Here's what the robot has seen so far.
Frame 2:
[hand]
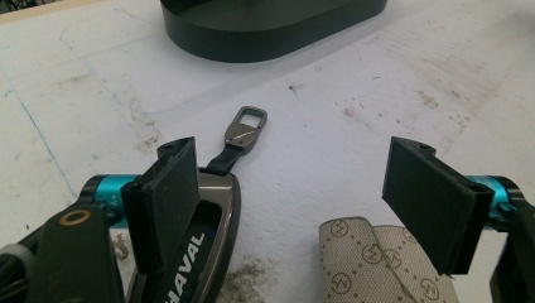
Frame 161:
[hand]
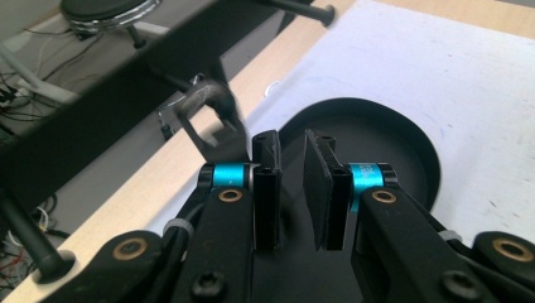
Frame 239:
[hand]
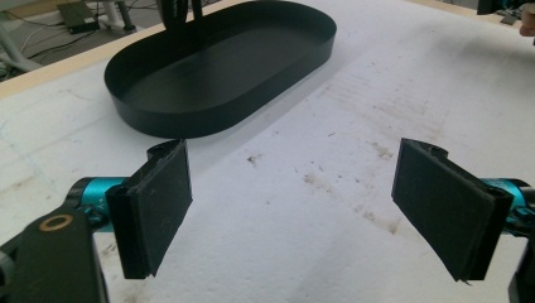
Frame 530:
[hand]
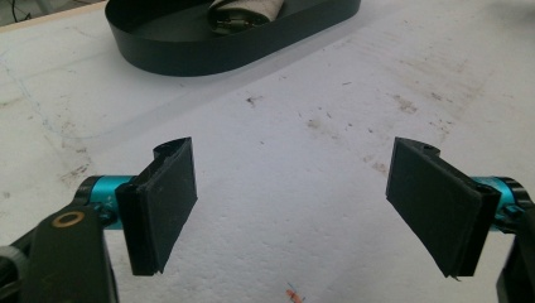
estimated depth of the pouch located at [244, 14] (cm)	25.3
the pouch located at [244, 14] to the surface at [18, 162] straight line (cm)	20.5
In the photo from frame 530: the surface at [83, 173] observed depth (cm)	15.0
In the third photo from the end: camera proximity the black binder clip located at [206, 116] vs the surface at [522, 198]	surface at [522, 198]
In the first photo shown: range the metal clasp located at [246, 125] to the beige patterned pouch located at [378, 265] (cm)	11.7
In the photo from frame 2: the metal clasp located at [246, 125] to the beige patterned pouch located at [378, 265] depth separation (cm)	7.7
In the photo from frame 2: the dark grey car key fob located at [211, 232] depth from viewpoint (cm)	12.6
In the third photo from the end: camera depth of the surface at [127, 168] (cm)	110.0
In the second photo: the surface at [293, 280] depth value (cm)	22.8
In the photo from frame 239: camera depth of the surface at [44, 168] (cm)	21.0
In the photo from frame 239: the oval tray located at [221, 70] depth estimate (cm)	32.3
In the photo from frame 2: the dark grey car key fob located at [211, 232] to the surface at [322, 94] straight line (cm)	14.9
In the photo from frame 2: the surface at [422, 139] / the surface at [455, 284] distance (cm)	9.9
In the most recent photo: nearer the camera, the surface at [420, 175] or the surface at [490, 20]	surface at [420, 175]
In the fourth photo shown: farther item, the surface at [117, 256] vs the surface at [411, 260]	surface at [411, 260]
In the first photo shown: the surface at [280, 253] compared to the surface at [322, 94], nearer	surface at [280, 253]
